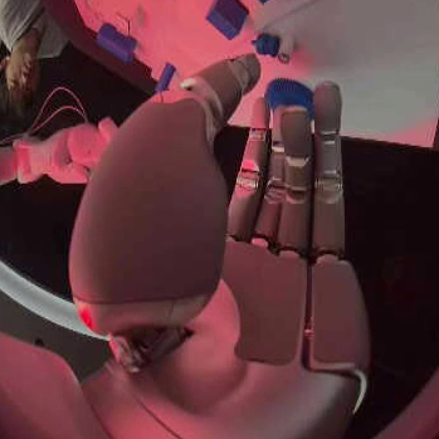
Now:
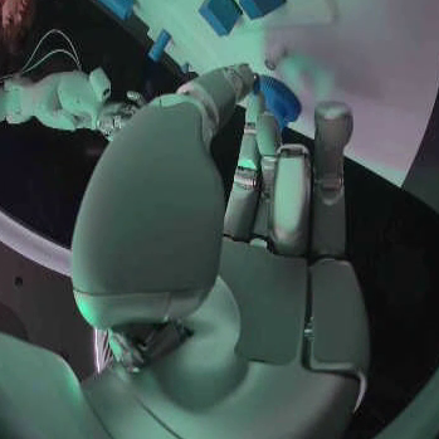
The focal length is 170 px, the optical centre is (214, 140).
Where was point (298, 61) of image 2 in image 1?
[309, 45]
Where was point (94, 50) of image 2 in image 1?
[100, 105]
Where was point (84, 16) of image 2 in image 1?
[87, 73]
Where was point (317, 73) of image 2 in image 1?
[331, 52]
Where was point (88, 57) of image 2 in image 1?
[95, 112]
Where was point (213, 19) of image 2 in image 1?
[221, 22]
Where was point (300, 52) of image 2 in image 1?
[310, 35]
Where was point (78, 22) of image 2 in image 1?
[82, 79]
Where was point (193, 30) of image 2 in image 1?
[198, 54]
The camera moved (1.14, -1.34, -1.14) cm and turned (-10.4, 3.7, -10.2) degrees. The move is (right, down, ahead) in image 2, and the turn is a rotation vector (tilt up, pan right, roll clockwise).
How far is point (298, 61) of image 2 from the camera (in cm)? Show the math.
Same point in image 1: (309, 45)
Lens distortion: too large to triangulate
Estimated depth ≈ 10.8 cm
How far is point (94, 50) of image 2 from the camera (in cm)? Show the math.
Same point in image 1: (100, 105)
Lens distortion: too large to triangulate
Estimated depth ≈ 46.6 cm
